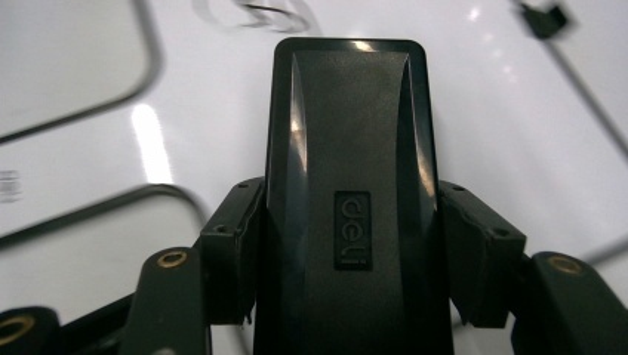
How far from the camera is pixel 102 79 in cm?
13.5

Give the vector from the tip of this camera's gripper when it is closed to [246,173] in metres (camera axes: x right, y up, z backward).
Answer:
(-0.034, 0.008, -0.008)

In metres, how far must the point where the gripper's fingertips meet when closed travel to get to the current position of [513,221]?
0.064

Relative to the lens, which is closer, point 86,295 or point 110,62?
point 86,295

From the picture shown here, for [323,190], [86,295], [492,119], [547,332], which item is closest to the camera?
[547,332]

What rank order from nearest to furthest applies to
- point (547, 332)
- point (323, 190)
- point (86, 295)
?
1. point (547, 332)
2. point (323, 190)
3. point (86, 295)

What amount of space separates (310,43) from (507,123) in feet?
0.288

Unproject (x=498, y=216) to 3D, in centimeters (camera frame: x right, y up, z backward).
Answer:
(4.0, -0.9, -7.0)

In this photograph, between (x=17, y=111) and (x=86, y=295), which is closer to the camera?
(x=86, y=295)

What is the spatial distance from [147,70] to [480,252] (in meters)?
0.141

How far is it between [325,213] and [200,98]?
0.082 meters

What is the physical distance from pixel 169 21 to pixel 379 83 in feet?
0.350

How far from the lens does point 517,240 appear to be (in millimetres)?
60

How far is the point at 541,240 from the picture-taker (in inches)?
4.50

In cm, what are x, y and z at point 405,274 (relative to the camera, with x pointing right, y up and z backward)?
(2.1, -2.2, -7.3)

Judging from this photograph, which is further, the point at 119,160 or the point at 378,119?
the point at 119,160

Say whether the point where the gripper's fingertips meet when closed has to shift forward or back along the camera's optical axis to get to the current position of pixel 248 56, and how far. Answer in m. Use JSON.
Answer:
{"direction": "forward", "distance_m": 0.023}

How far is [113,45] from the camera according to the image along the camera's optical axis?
0.462 ft

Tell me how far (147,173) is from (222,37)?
66 millimetres

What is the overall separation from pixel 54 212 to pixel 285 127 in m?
0.095

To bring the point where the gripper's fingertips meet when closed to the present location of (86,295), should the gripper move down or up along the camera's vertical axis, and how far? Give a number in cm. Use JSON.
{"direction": "down", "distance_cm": 3.4}

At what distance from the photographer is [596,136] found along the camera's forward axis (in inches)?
4.99

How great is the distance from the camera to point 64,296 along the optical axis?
10.9 cm

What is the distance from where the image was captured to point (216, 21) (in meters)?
0.141

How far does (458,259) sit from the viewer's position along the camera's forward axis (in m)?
0.071

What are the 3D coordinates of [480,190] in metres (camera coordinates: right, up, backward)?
(0.062, -0.005, -0.119)

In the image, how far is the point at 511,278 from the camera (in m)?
0.061
